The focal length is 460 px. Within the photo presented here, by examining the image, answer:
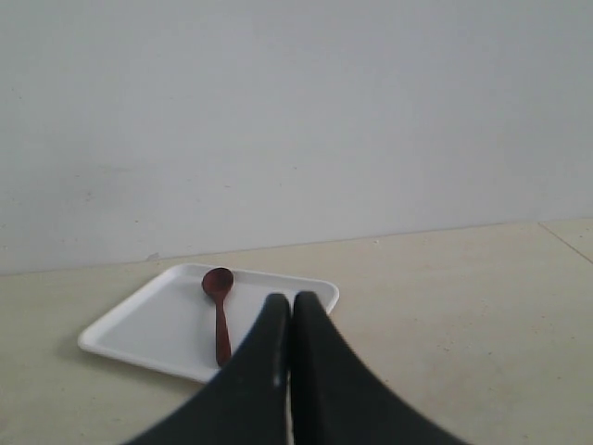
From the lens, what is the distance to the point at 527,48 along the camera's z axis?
608mm

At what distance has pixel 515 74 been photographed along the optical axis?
620mm

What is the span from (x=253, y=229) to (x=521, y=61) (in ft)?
1.439

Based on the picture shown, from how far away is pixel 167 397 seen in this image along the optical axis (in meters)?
0.432

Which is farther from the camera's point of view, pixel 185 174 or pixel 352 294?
pixel 185 174

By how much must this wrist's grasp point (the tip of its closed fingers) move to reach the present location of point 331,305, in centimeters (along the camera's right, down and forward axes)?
(4.3, 8.7, 41.0)

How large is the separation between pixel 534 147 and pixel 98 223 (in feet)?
2.128

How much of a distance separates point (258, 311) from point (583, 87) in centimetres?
52.8

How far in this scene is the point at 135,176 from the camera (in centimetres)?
66.6

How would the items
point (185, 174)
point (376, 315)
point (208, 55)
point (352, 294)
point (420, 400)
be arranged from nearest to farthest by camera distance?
1. point (420, 400)
2. point (376, 315)
3. point (352, 294)
4. point (208, 55)
5. point (185, 174)

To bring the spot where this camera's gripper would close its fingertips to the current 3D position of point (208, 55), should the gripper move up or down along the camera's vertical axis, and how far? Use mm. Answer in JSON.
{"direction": "up", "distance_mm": 227}

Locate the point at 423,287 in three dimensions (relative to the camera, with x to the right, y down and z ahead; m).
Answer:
(0.158, 0.103, 0.562)

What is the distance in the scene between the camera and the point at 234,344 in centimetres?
49.3

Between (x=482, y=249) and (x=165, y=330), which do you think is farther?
(x=482, y=249)

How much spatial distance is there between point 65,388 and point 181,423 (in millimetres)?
473

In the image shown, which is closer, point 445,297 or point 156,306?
point 445,297

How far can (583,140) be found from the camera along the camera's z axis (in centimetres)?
66.0

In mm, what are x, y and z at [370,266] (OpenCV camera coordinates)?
(103, 86, 624)

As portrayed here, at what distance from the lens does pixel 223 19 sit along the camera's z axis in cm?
58.6

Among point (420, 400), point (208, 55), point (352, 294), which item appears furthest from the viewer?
point (208, 55)

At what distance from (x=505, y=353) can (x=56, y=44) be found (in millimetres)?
637

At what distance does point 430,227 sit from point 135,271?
17.78 inches

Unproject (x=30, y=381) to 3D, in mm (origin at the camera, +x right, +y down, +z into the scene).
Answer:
(-271, 183, 473)

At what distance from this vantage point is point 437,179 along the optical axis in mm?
677

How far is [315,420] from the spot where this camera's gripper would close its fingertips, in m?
0.053

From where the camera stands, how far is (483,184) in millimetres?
683

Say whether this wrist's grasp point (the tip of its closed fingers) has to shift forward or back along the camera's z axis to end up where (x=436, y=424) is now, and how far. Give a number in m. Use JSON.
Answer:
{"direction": "forward", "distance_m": 0.253}
